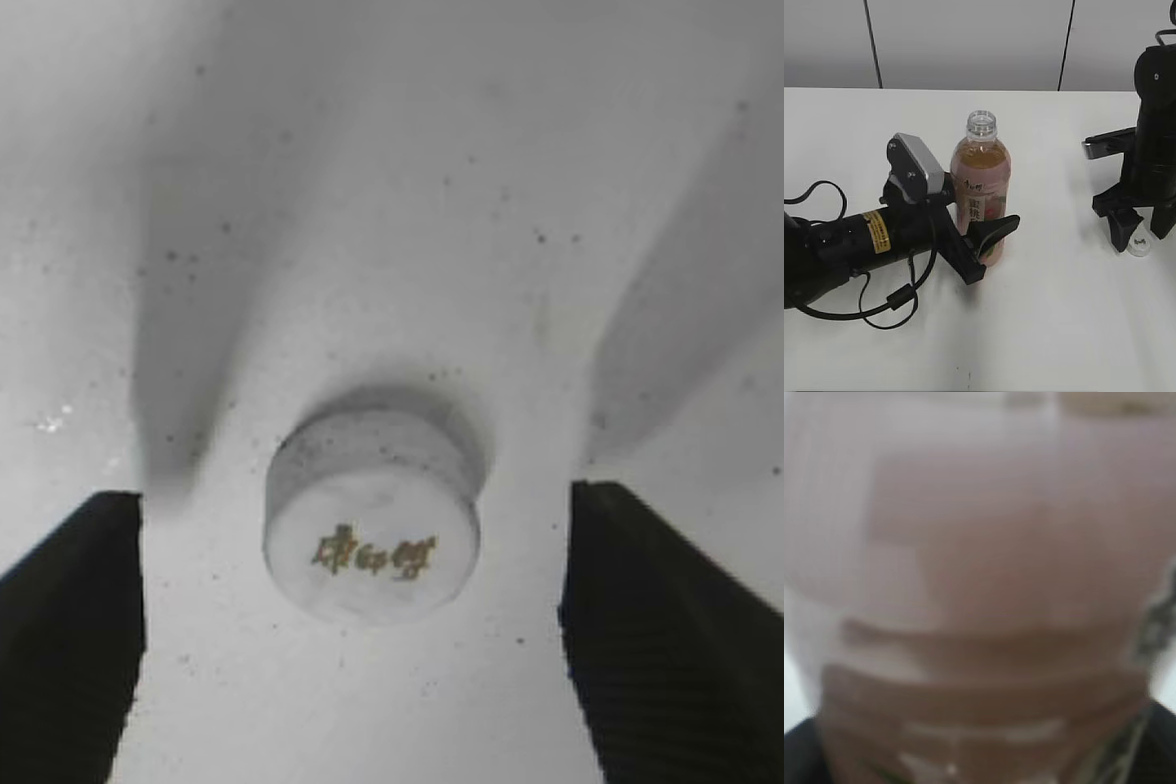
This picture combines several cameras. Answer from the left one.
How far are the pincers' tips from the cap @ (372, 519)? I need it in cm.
About 0.8cm.

